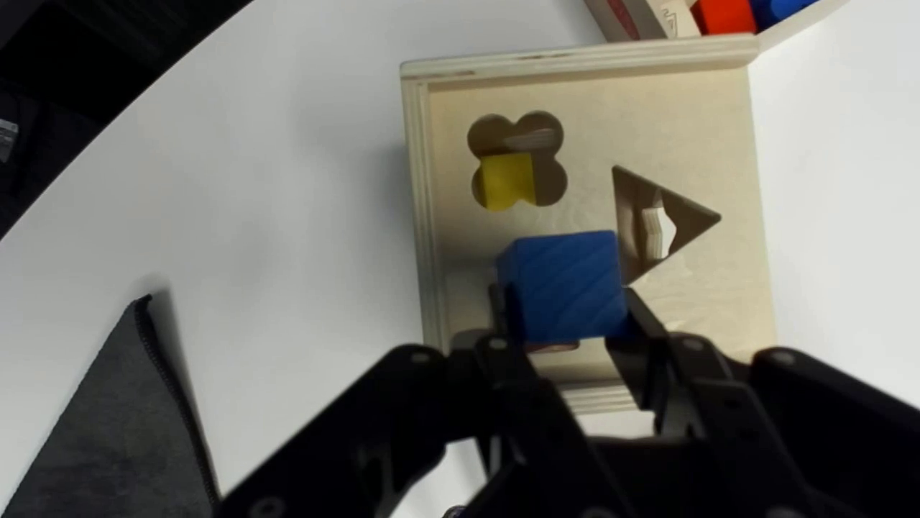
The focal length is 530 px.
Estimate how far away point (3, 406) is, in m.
0.328
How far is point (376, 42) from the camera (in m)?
0.342
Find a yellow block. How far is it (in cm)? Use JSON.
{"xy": [507, 180], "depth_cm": 21.0}
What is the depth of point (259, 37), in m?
0.340
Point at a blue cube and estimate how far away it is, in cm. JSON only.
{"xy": [571, 283], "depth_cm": 15.2}
